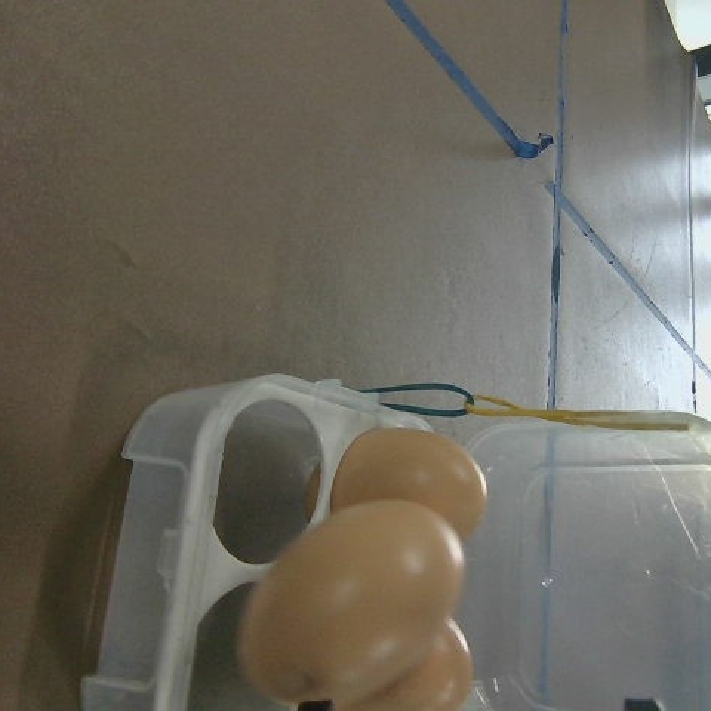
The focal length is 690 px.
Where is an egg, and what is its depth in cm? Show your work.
Position in the image: (422, 467)
Opposite edges: (340, 462), (486, 493)
Apparent span = sqrt((486 - 340)^2 + (493 - 462)^2) = 149 px
True span ≈ 4.6 cm
Distance = focal length * true span / apparent span = 690 * 4.6 / 149 = 21.3 cm
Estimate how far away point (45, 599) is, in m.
0.160
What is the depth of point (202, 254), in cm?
20.7
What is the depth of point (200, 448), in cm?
16.1
